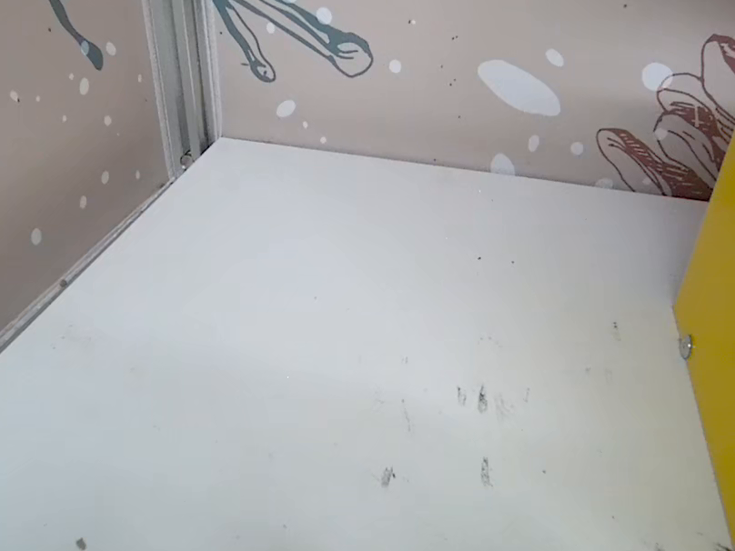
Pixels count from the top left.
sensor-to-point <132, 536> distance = 9 in
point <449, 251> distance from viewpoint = 15 in
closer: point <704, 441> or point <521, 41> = Point <704, 441>
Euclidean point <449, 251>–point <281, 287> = 4 in
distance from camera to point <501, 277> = 14 in
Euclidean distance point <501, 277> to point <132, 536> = 9 in
